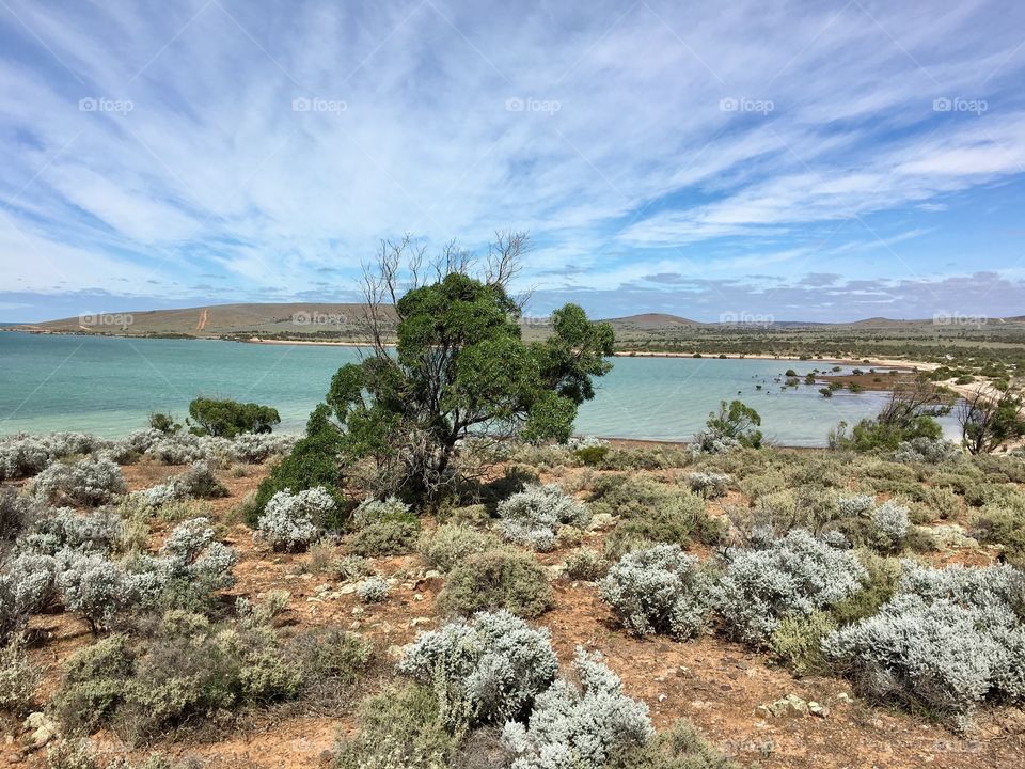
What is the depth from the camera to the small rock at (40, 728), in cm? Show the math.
Edges: (38, 712), (38, 748)
True size parallel to the image plane ≈ 26.3 cm
Apparent size = 748 − 712 = 36 px
Focal length ≈ 540 px
Depth = focal length × true size ÷ apparent size = 540 × 26.3 ÷ 36 = 394.5 cm
